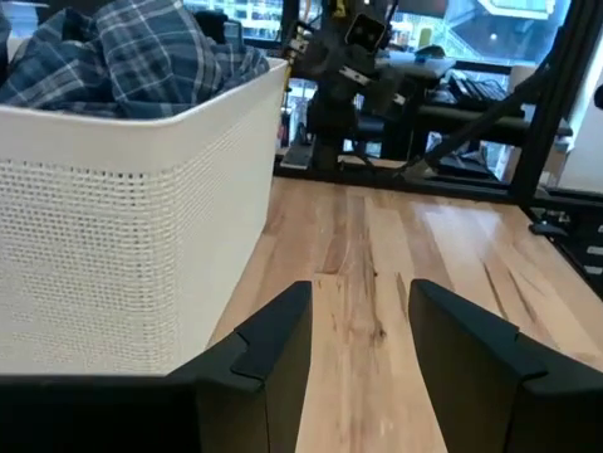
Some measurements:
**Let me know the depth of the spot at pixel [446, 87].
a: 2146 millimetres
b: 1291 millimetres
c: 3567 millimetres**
b: 1291 millimetres

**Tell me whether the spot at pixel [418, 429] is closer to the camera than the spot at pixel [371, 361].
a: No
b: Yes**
b: Yes

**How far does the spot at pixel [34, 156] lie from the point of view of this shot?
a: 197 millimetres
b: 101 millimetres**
a: 197 millimetres

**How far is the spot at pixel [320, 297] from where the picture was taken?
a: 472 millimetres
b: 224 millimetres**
a: 472 millimetres

